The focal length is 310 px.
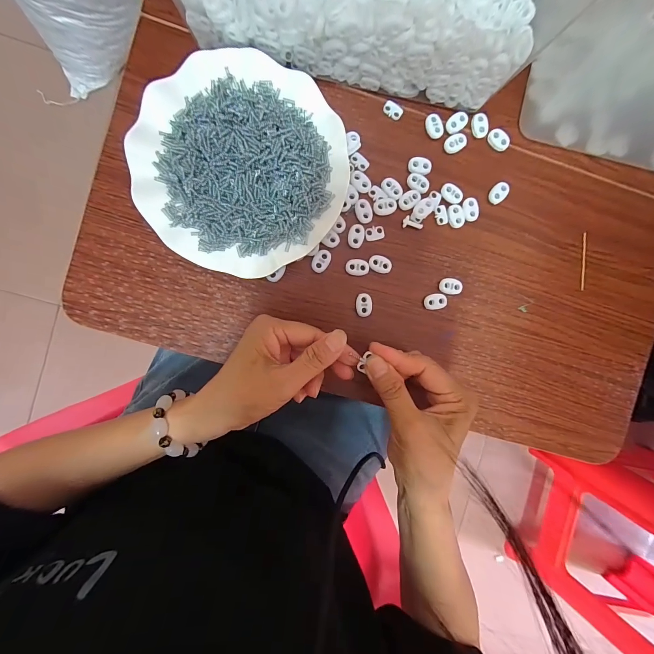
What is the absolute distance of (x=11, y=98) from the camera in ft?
2.623

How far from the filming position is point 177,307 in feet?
0.966

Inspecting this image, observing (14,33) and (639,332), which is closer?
(639,332)

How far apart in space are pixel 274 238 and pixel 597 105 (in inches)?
13.64

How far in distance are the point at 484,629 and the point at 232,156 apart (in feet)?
4.075

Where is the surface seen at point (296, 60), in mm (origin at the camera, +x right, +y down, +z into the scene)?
(-27, -241, 277)

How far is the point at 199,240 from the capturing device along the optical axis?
27.2 cm

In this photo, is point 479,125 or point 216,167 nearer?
point 216,167

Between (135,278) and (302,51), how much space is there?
252 millimetres

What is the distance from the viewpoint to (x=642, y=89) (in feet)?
1.012

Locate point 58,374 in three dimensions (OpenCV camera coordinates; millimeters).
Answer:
(-718, 128, 821)

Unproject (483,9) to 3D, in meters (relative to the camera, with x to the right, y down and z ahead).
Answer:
(0.120, -0.244, 0.235)

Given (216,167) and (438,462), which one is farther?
(216,167)

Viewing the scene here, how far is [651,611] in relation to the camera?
0.804 metres

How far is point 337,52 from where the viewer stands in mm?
256

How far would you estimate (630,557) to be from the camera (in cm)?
88.1

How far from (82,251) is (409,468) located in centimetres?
34.1

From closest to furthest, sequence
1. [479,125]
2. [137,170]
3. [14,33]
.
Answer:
1. [137,170]
2. [479,125]
3. [14,33]

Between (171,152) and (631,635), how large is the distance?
1.105m

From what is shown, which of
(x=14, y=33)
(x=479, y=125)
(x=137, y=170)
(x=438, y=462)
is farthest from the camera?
(x=14, y=33)

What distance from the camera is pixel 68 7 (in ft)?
2.000

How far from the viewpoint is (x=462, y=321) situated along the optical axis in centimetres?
31.4

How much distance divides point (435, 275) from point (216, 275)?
21.6 centimetres
